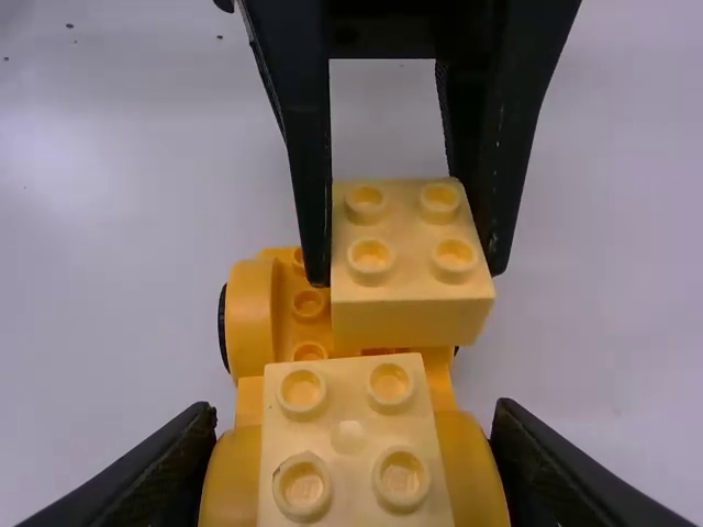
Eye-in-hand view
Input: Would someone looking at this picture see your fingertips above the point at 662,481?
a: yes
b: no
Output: a
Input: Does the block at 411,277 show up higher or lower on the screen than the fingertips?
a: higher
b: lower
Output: a
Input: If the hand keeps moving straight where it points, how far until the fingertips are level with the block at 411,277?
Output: 0.8 cm
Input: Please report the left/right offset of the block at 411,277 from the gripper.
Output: Right by 1.1 cm
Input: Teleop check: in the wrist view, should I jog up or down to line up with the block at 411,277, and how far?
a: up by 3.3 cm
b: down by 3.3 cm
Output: a
